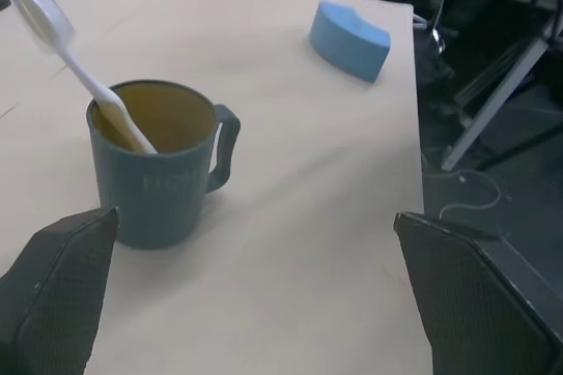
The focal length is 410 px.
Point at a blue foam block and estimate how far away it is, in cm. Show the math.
Location: (352, 44)
Edge pixels: (335, 65), (359, 17)
Span in pixels = √((359 − 335)² + (65 − 17)²) = 54 px
Actual span ≈ 6.9 cm
Depth = focal length × actual span ÷ span in pixels = 410 × 6.9 ÷ 54 = 52.4 cm
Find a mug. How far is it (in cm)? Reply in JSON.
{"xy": [159, 189], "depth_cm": 24.3}
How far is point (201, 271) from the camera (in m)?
0.276
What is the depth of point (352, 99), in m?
0.457
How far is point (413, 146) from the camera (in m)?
0.412
